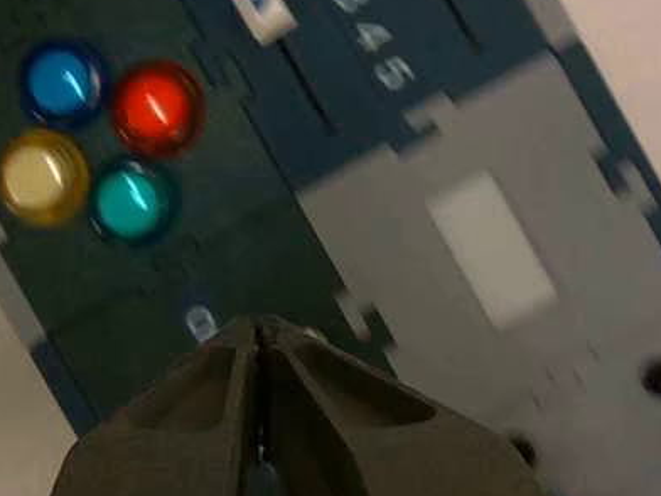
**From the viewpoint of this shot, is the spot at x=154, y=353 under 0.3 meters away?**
Yes.

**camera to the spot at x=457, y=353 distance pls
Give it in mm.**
257

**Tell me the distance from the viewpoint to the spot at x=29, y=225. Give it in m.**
0.237

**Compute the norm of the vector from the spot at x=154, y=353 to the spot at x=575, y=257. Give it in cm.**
14.7

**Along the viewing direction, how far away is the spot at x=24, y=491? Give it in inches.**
13.0

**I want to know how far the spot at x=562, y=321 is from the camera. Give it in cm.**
25.9

